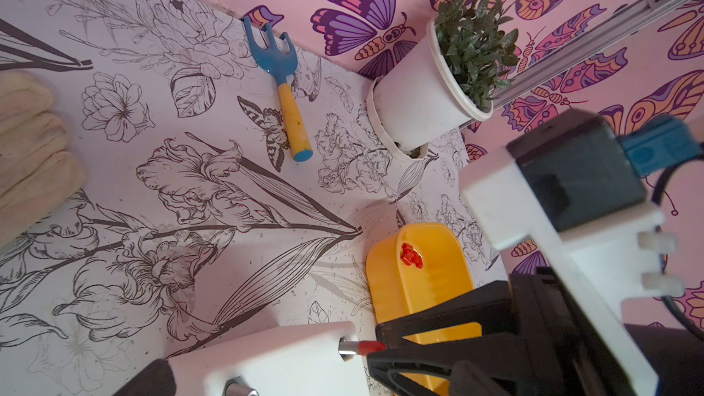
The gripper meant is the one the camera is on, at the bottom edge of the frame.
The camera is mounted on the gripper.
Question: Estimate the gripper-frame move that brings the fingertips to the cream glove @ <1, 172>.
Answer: Left by 209 mm / up by 27 mm / forward by 120 mm

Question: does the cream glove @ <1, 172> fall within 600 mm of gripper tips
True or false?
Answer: True

